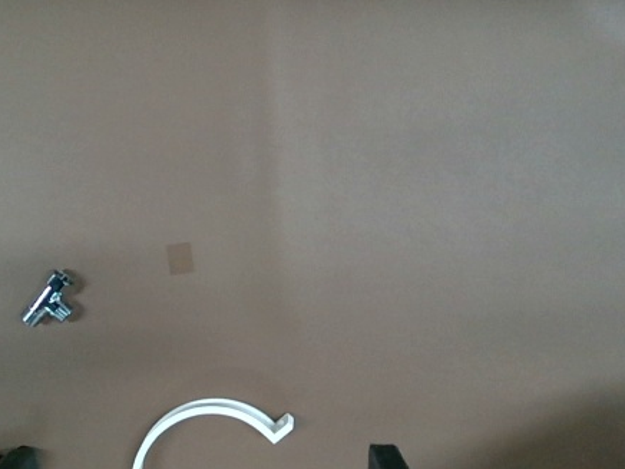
(1) How far laterally do the gripper fingers have to travel to be aligned with the white curved strip at 274,430? Report lengths in m. Number only. Positive means left.
Solution: -0.041
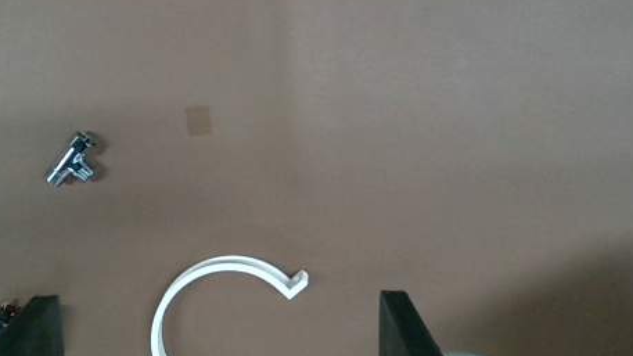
(2) How far laterally do the gripper fingers have to travel to be aligned with the white curved strip at 258,268? Report lengths in m. Number only. Positive means left.
Solution: -0.010
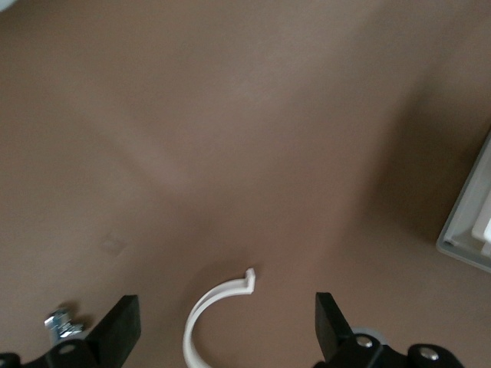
(3) How far laterally do the gripper fingers have to travel to be aligned with the white curved strip at 242,287? Report lengths in m. Number only. Positive means left.
Solution: -0.003
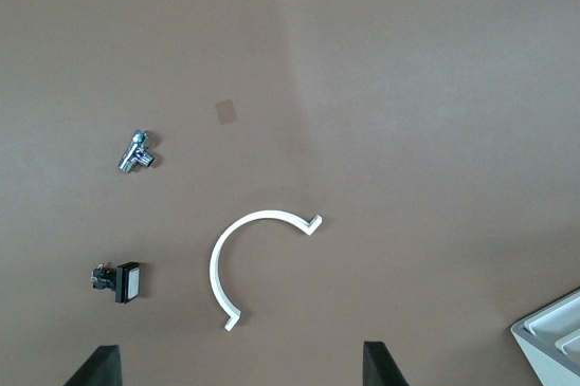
(4) How far laterally do the gripper fingers have to travel to be aligned with the curved strip at 289,218? Report lengths in m. Number only. Use signs: + is left.
Solution: -0.036
